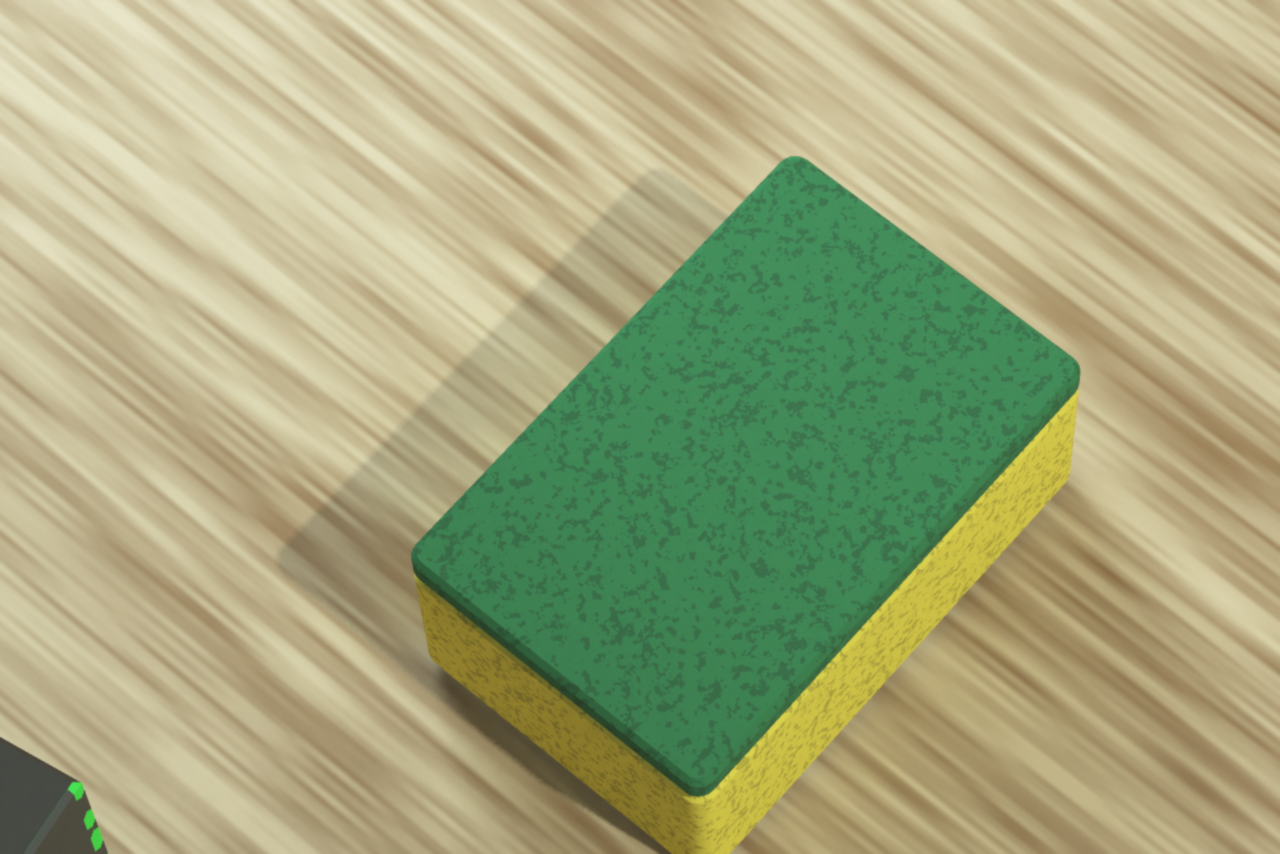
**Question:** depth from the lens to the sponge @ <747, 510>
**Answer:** roughly 0.779 m

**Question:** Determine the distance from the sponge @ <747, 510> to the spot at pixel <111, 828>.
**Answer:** roughly 0.115 m

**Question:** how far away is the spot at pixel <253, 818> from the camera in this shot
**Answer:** roughly 0.803 m

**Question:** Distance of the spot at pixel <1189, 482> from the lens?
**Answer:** roughly 0.823 m

